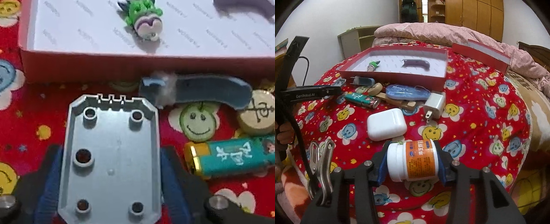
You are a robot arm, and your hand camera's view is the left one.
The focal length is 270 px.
From where the picture was taken, the purple curved handle at x=244, y=2 is about 246 millimetres away.
In camera coordinates, the teal lighter at x=235, y=157 has a depth of 151 millimetres.
The estimated distance from the teal lighter at x=235, y=157 to the round wooden token at x=257, y=110 is 39 millimetres.
Relative to the open red box at x=162, y=65, the spot at x=208, y=5 is further back by 81 millimetres.
The distance separating the open red box at x=162, y=65 and the purple curved handle at x=244, y=2 is roughly 159 millimetres.
